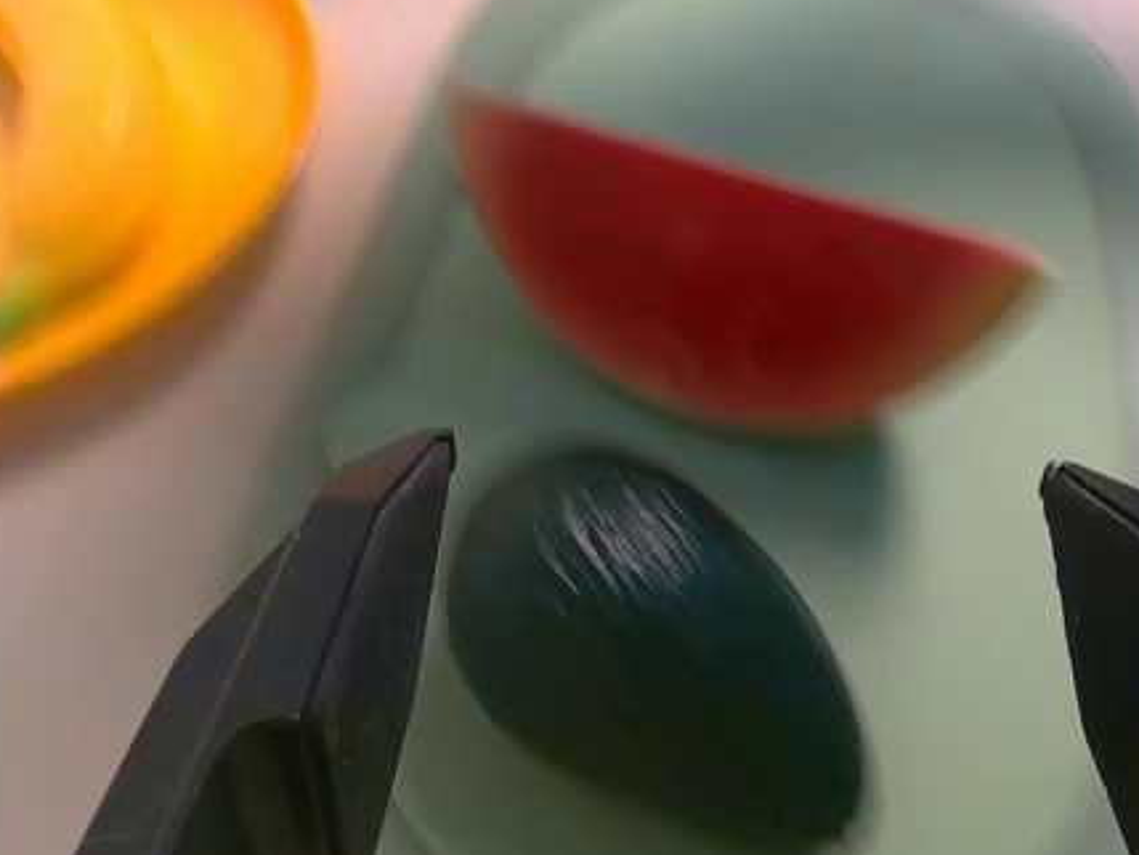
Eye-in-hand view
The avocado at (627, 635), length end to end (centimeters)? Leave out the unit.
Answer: 7.4
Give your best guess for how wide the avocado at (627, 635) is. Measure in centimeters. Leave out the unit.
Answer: 4.7
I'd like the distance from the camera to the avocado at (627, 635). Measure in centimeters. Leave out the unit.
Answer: 16.1
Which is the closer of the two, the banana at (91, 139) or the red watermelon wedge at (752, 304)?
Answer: red watermelon wedge
